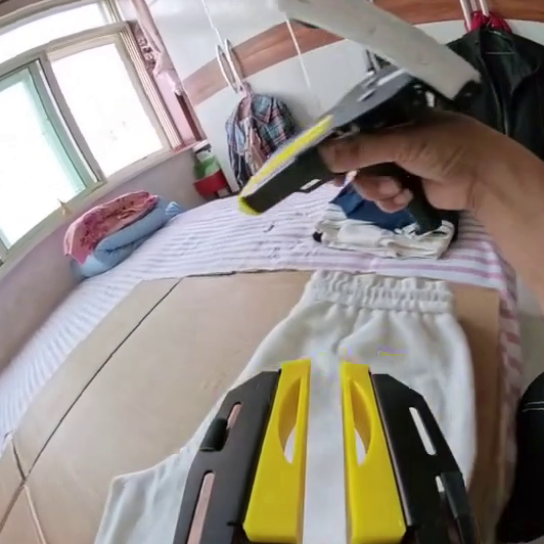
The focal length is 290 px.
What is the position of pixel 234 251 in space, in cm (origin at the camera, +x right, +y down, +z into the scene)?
(-15.3, -8.9, 121.9)

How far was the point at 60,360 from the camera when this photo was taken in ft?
3.798

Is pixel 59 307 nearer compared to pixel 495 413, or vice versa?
pixel 495 413

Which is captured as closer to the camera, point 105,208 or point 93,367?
point 93,367

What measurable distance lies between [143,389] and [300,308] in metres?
0.449

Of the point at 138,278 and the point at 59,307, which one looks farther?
the point at 59,307

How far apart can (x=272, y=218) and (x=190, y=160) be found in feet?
8.511

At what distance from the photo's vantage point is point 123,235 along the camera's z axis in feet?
7.038

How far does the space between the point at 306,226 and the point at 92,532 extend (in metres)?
1.142

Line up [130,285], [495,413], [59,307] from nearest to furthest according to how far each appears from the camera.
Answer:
[495,413]
[130,285]
[59,307]

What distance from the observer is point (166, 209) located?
99.69 inches

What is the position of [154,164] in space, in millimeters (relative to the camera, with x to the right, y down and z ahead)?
(-1316, -1272, 3169)

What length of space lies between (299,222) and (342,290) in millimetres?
745

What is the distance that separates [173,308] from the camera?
93.8 centimetres

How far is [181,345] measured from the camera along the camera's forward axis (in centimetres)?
73.4

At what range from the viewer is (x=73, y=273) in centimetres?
237.6

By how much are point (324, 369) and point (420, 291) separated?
0.675 feet

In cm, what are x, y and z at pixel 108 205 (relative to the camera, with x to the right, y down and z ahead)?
(-129.0, -60.2, 218.1)

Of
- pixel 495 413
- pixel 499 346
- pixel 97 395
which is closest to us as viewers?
pixel 495 413

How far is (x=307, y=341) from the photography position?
18.40 inches

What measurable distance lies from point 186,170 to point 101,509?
357.3 centimetres

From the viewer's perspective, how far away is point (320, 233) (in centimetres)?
95.0

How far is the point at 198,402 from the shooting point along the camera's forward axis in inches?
20.71
